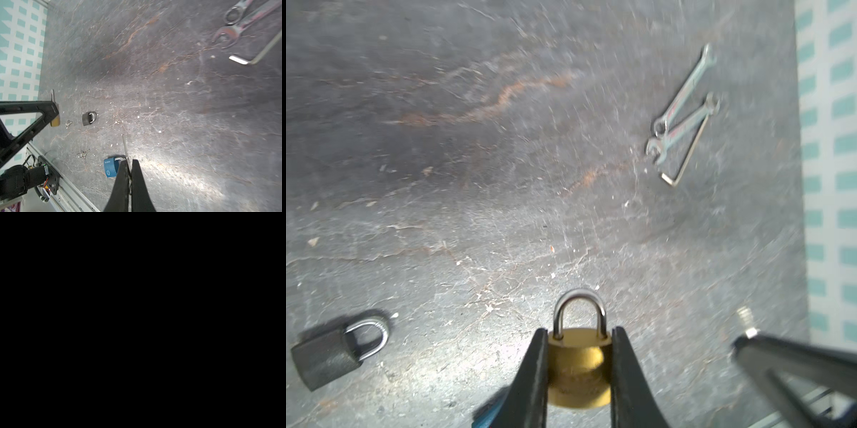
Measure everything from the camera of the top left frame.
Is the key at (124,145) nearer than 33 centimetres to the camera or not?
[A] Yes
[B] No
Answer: A
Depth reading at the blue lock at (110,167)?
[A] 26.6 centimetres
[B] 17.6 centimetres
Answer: A
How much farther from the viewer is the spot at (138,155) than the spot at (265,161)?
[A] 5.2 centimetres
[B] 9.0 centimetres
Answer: B
